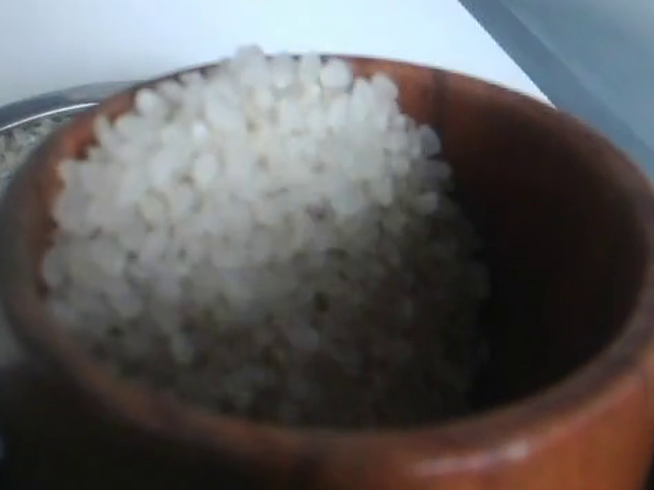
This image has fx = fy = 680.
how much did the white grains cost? can't tell from the photo
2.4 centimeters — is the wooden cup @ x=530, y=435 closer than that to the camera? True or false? False.
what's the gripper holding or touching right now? i can't tell, since no gripper fingers are clearly visible here.
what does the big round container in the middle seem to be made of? it looks like it's made of reddish-brown wood.
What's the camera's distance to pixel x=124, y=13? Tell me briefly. Looks like 27.1 centimeters.
